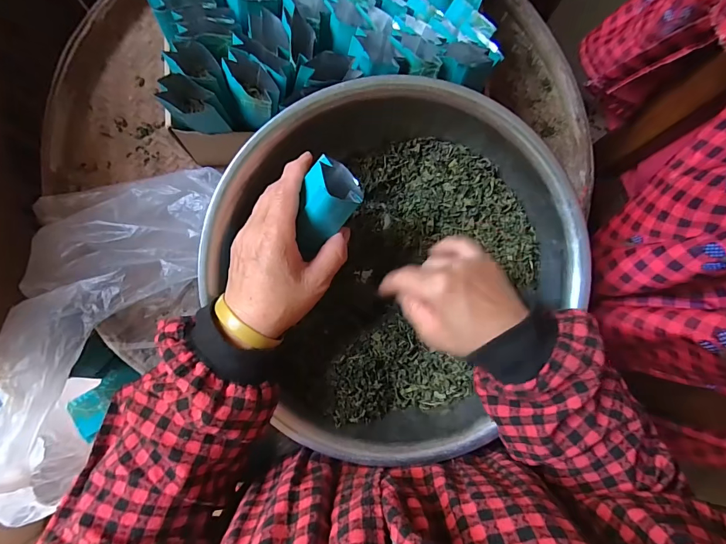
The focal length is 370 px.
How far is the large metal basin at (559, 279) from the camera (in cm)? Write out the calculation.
Edge pixels: (198, 269), (591, 269)
True span ≈ 37.7 cm
Span in pixels = 591 - 198 = 393 px
Depth = focal length * true span / span in pixels = 370 * 37.7 / 393 = 35.5 cm
